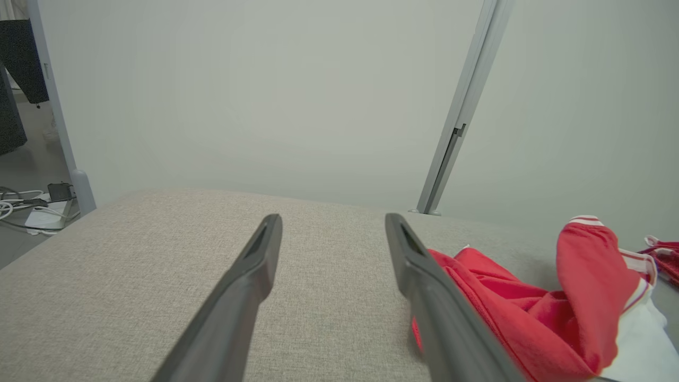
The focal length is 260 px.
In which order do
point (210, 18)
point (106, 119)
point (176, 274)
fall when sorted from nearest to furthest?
point (176, 274) < point (210, 18) < point (106, 119)

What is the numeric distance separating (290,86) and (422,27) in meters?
0.323

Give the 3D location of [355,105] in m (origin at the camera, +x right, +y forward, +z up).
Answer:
(0.040, 0.629, 0.195)

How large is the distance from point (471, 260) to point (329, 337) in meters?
0.168

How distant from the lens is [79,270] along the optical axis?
0.241 meters

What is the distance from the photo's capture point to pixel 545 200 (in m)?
0.769

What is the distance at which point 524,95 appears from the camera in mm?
642

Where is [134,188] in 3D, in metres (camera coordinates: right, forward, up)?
(-0.546, 0.683, -0.002)

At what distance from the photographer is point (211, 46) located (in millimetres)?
555

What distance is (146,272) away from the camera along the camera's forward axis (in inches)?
9.75

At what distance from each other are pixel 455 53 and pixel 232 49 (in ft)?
1.647

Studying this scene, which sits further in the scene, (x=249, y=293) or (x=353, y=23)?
(x=353, y=23)

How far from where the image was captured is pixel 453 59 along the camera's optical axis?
1.965 ft

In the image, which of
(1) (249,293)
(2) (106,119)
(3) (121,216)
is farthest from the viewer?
(2) (106,119)

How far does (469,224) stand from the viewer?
454 millimetres

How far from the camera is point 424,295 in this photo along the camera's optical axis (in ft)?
0.228

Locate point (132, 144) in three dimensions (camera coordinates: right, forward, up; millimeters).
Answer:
(-514, 634, 106)

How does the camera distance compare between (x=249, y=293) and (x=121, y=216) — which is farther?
(x=121, y=216)

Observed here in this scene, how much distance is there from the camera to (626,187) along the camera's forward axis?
0.758m

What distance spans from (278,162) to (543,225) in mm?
830

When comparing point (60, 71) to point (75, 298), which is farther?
point (60, 71)

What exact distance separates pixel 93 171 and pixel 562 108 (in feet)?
4.058

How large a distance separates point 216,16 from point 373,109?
39.4cm
